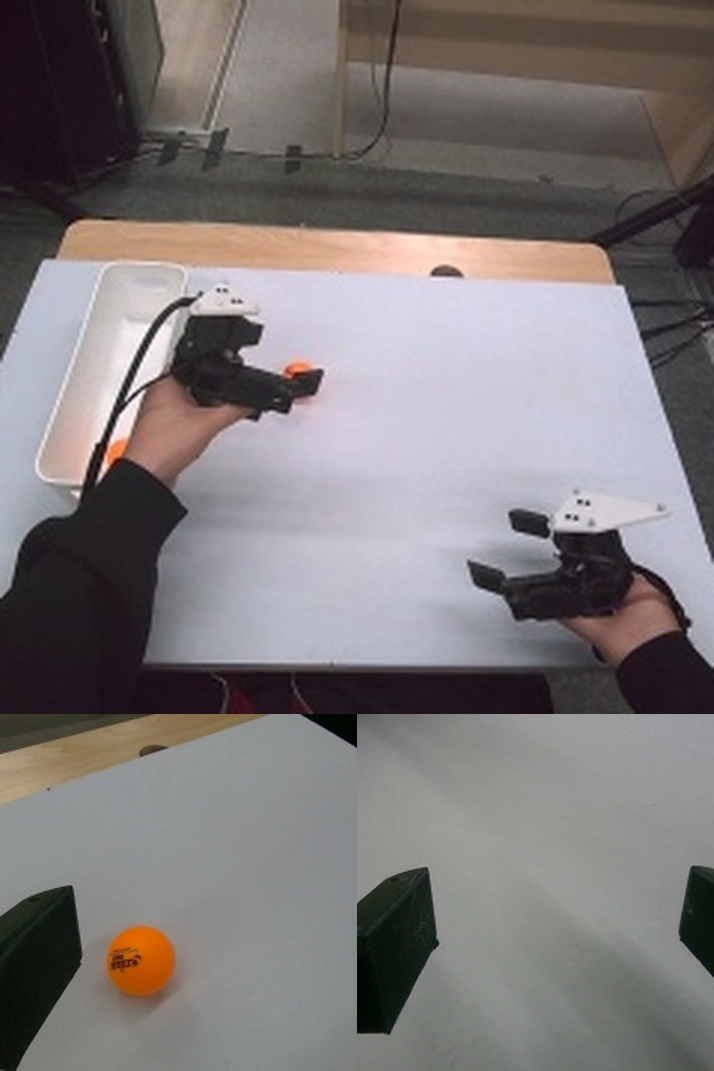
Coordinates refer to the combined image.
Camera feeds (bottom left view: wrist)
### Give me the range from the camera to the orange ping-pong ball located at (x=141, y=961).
0.173 meters

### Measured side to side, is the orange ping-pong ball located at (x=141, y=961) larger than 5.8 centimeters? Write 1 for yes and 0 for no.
0

